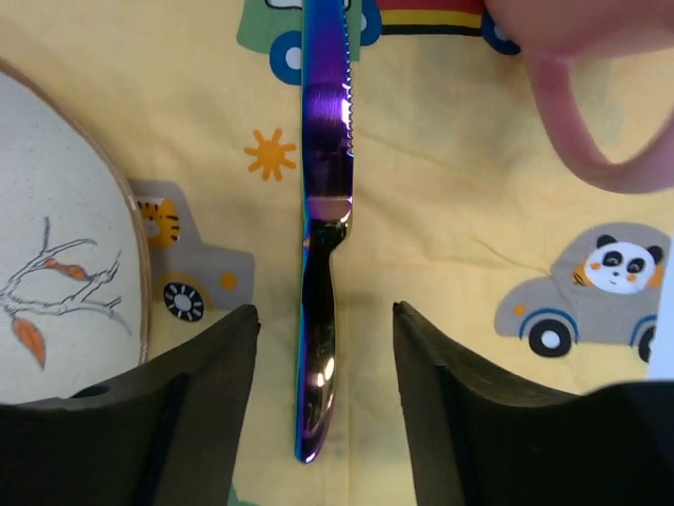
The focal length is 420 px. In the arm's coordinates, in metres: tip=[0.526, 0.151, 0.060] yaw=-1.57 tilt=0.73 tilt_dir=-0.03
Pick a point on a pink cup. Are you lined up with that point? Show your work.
Pink cup: pixel (574, 21)
Where the gripper would land if it went straight down: (325, 298)
Offset right in the picture ≈ 0.068 m
Offset up in the picture ≈ 0.085 m
Picture right, in the arm's axes = (cos(yaw), sin(yaw)) = (cos(-1.57), sin(-1.57)) = (0.001, -1.000)
Picture up, in the arm's axes = (-sin(yaw), cos(yaw)) = (1.000, 0.001)
Move = offset right × picture right + offset up × picture up = 0.068 × (0.001, -1.000) + 0.085 × (1.000, 0.001) = (0.085, -0.068) m
Goal = tip + move = (0.526, 0.151) + (0.085, -0.068) = (0.611, 0.083) m
Distance to move = √(0.085² + (-0.068)²) = 0.109 m
Lined up (within 0.02 m)? 0.109 ≥ 0.02, so no
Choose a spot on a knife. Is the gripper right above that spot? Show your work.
Knife: pixel (321, 264)
Where the gripper would land if it went straight down: (325, 298)
Offset right in the picture ≈ -0.001 m
Offset up in the picture ≈ 0.014 m
Picture right, in the arm's axes = (cos(yaw), sin(yaw)) = (cos(-1.57), sin(-1.57)) = (0.001, -1.000)
Picture up, in the arm's axes = (-sin(yaw), cos(yaw)) = (1.000, 0.001)
Move = offset right × picture right + offset up × picture up = -0.001 × (0.001, -1.000) + 0.014 × (1.000, 0.001) = (0.014, 0.001) m
Goal = tip + move = (0.526, 0.151) + (0.014, 0.001) = (0.540, 0.152) m
Distance to move = √(0.014² + 0.001²) = 0.014 m
Lined up (within 0.02 m)? 0.014 < 0.02, so yes
